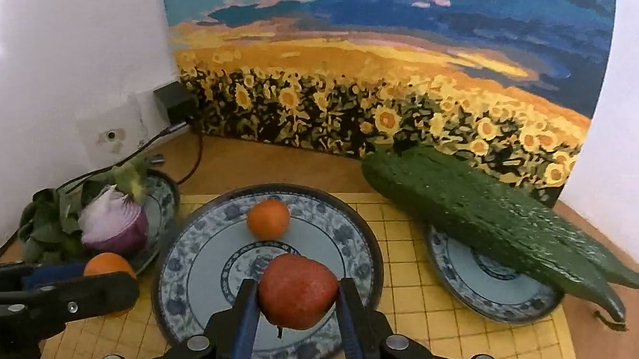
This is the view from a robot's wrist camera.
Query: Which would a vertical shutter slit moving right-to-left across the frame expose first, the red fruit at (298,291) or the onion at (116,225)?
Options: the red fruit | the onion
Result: the red fruit
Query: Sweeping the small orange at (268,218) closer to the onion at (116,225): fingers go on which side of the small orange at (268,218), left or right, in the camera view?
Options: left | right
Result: right
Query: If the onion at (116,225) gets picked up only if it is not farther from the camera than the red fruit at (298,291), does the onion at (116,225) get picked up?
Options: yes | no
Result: no
